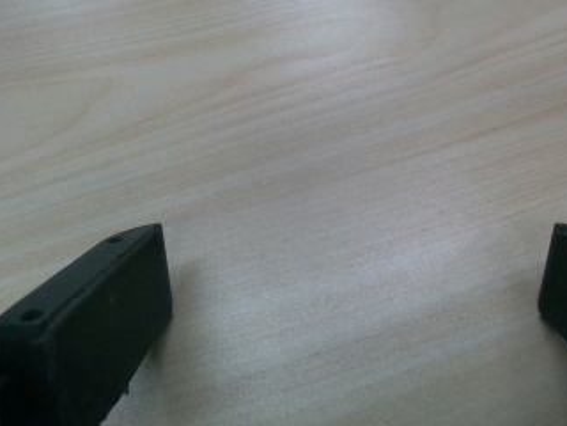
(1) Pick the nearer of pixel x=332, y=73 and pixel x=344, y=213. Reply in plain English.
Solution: That would be pixel x=344, y=213.
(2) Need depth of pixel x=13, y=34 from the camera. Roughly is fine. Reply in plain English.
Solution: Maybe 6 inches.
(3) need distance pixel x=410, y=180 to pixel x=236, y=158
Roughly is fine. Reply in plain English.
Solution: ~2 inches
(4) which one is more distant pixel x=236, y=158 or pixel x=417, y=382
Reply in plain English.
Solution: Pixel x=236, y=158 is deeper.
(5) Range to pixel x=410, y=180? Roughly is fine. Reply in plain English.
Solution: Estimated at 5 inches.
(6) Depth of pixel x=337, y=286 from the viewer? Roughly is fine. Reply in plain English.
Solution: Somewhere near 4 inches.
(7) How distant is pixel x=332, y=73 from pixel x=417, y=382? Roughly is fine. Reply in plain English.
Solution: I get 4 inches.
